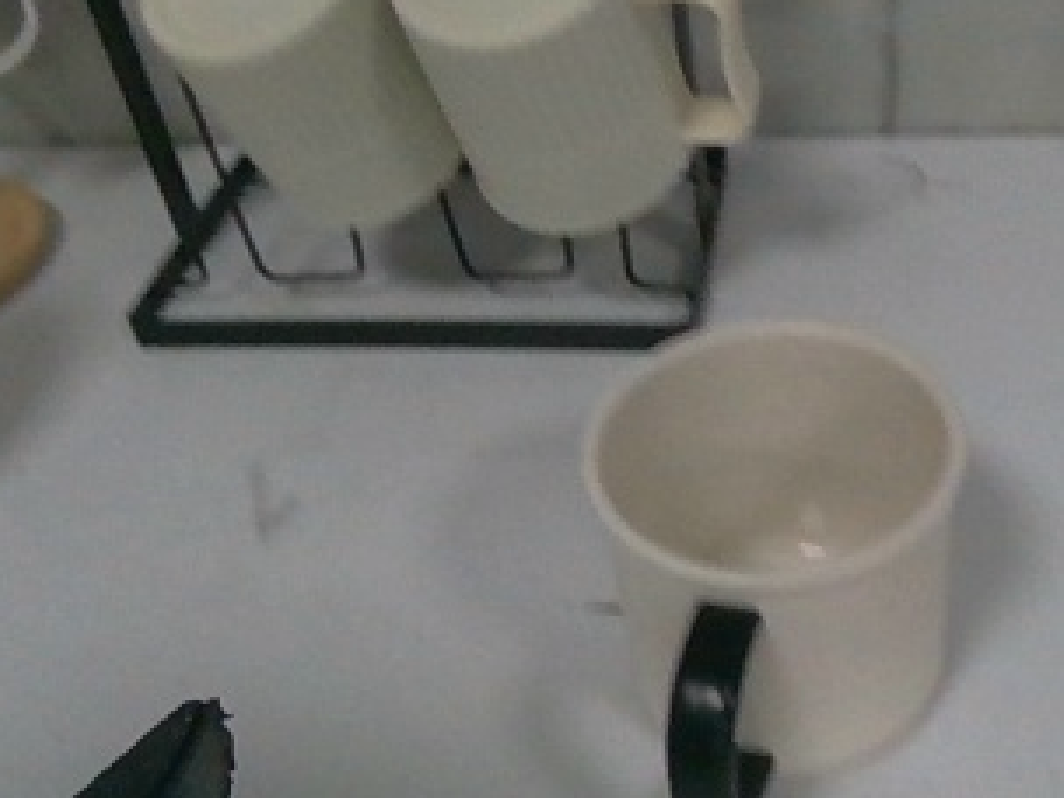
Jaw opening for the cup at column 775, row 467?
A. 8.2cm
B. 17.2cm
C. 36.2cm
A
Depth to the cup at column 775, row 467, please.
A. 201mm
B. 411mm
B
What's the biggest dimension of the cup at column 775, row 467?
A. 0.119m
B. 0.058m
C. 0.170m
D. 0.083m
A
